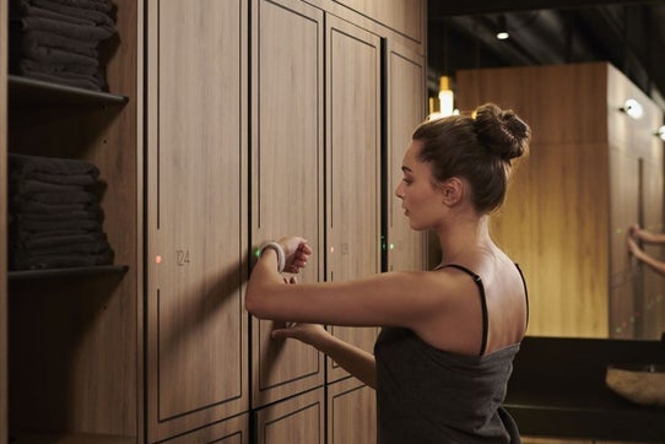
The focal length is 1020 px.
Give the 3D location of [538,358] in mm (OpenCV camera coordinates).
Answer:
(1049, 698, 5193)

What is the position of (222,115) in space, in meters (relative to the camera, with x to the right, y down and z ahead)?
(-0.29, -0.28, 2.71)

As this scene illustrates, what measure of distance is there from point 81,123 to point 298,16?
3.03ft

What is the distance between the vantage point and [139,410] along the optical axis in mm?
2398

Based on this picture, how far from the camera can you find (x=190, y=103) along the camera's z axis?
8.43 ft

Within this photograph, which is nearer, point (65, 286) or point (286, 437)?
point (65, 286)

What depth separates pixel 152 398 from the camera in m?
2.44

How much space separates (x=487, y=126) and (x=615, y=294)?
2.99 meters

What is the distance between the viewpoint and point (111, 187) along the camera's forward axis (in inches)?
94.4

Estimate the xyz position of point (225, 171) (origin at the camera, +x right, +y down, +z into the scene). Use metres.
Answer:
(-0.28, -0.14, 2.72)

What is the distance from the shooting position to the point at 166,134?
2.47 metres

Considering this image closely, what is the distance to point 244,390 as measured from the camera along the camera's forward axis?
284cm

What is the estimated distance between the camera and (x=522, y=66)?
5.25 metres

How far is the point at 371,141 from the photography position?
366cm

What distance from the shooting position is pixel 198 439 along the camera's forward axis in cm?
262

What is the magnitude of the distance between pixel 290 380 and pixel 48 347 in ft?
2.79

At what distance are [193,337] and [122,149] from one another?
523 mm

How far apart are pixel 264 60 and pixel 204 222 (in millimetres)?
560

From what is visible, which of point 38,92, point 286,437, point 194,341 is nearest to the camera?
point 38,92

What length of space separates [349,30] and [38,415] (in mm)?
1687

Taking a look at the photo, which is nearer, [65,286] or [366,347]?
[65,286]

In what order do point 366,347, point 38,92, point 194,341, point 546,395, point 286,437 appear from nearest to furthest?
point 38,92
point 194,341
point 286,437
point 366,347
point 546,395

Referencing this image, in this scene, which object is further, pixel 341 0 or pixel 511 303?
pixel 341 0
